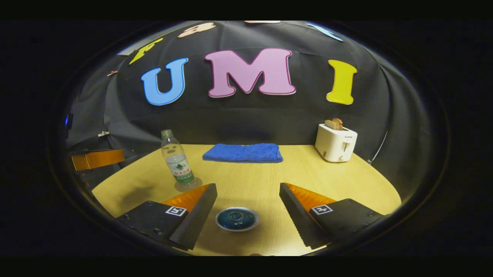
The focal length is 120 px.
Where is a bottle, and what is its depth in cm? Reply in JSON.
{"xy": [171, 150], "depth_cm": 29.5}
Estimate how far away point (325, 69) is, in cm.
42.5
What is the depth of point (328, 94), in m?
0.491
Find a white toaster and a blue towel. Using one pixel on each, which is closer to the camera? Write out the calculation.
White toaster: pixel (336, 141), depth ≈ 41.4 cm
Blue towel: pixel (255, 153), depth ≈ 58.2 cm
Depths: 41.4 < 58.2
Closer to the camera: white toaster
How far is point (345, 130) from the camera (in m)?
0.417
